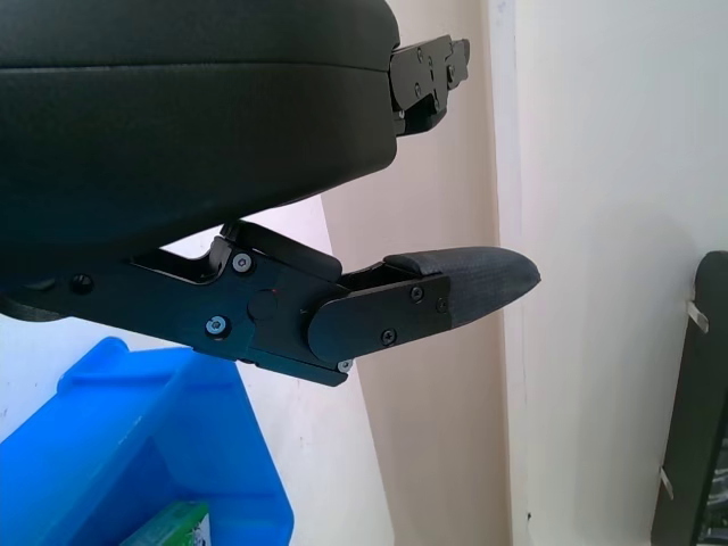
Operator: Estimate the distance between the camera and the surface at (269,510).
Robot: ~0.216 m
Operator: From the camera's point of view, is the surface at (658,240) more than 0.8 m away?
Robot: No
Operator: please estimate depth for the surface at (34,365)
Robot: ~0.165 m
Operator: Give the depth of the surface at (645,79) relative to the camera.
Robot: ~0.307 m
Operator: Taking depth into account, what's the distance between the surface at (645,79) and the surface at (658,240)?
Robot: ~0.121 m
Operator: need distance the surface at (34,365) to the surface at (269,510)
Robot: ~0.123 m
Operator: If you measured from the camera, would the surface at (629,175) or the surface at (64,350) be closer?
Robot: The surface at (64,350)
